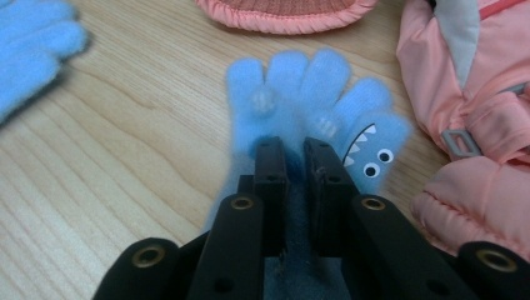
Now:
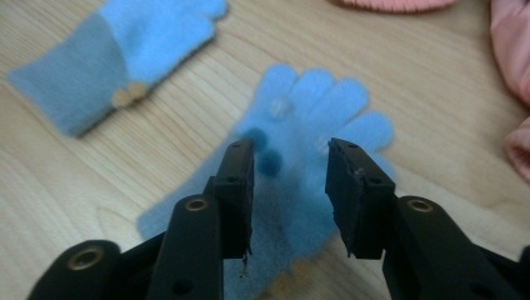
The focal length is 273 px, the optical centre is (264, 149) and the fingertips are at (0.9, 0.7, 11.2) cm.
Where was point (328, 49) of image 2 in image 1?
[206, 86]
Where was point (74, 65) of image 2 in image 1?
out of view
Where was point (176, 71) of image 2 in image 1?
[6, 126]
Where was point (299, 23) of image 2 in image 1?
[176, 54]
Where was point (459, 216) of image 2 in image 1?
out of view
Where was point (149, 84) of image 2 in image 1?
out of view
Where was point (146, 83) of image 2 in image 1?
out of view
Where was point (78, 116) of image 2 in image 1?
out of view
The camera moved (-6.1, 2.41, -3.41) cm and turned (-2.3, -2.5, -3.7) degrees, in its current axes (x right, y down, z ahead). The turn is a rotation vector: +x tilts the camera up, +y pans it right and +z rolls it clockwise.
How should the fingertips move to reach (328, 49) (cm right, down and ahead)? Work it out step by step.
Match in image 1: (206, 86)
Lens distortion: small
Corrected for the turn = (206, 86) rotated by (2.3, 2.5, 3.7) degrees = (222, 72)
Parallax in x = 222 - 328 = -106 px
Pixels from centre = 222 - 264 = -42 px
Depth = (focal length · move right - pixels from centre · move ahead) / parallax = (273 · (-6.1) - (-42) · (-3.41)) / (-106) = (-1665.3 - 143.22) / (-106) = -1808.52 / (-106) = 17.1 cm
Right of the camera = (x - centre x) · depth / focal length = (328 - 264) · 17.1 / 273 = 4.0 cm
Down from the camera = (y - centre y) · depth / focal length = (49 - 149) · 17.1 / 273 = -6.3 cm
Offset = (right, down, depth) - fingertips = (4.0, -6.3, 17.1) - (0.9, 0.7, 11.2) = (3.1, -7.0, 5.9) cm
Between the fingers? no
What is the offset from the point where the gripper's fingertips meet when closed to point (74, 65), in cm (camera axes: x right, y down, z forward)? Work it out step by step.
Match in image 1: out of view, so can't triangulate
Estimated depth ≈ 14.9 cm
Right of the camera = (x - centre x) · depth / focal length = (74 - 264) · 14.9 / 273 = -10.4 cm
Down from the camera = (y - centre y) · depth / focal length = (65 - 149) · 14.9 / 273 = -4.6 cm
Offset = (right, down, depth) - fingertips = (-10.4, -4.6, 14.9) - (0.9, 0.7, 11.2) = (-11.3, -5.3, 3.7) cm
Between the fingers? no
